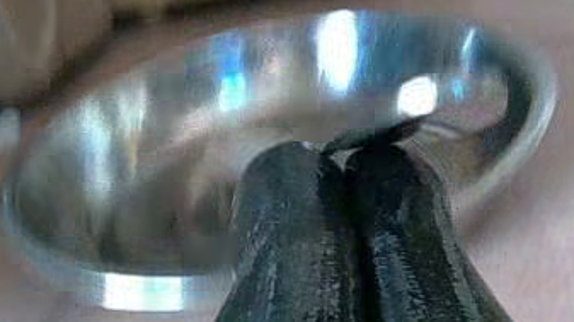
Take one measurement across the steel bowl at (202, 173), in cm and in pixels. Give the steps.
True size ≈ 15.4 cm
Edge pixels: (7, 237), (545, 63)
Size in pixels = √((545 - 7)² + (237 - 63)²) = 565 px
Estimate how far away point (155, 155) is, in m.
0.234
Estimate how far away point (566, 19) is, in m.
0.304
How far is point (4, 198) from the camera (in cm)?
19.3
